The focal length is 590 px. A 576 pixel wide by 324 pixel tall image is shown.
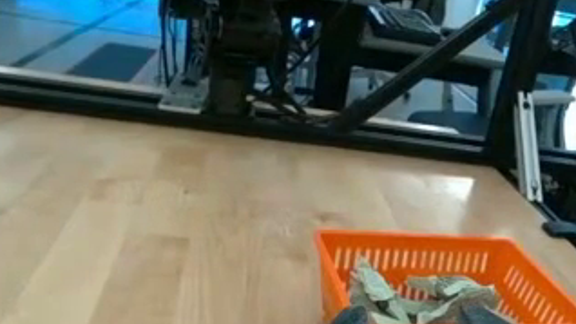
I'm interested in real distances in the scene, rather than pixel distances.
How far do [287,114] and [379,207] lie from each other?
0.819 feet

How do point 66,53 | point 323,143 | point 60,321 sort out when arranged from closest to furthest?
point 60,321, point 323,143, point 66,53

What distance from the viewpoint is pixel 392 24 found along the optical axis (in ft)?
4.471

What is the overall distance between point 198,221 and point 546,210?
39.7 cm

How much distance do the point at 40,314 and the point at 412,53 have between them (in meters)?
1.124

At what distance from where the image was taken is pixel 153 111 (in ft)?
2.446

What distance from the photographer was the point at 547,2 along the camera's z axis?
2.350 ft

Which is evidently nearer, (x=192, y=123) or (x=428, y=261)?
(x=428, y=261)

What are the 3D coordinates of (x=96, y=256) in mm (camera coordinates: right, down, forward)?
(-137, 69, 437)

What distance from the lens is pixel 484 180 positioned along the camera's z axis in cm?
72.2

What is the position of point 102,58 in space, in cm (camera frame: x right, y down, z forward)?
(-109.1, -60.4, 371.4)

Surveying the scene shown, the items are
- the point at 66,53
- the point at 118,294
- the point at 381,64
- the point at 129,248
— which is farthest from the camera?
the point at 66,53

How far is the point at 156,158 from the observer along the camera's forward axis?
0.636m

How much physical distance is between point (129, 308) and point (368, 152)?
1.462 feet

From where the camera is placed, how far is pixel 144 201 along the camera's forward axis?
1.754 feet

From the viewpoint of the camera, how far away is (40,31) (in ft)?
13.510

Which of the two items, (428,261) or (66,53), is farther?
(66,53)

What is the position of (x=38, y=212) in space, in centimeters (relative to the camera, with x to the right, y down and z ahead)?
(-19.8, 4.2, 49.1)

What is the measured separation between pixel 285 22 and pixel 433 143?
0.251m

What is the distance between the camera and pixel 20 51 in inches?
144.56

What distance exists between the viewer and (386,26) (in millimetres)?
1345

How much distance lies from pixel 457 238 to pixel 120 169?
34.3 cm

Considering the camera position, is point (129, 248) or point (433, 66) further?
point (433, 66)
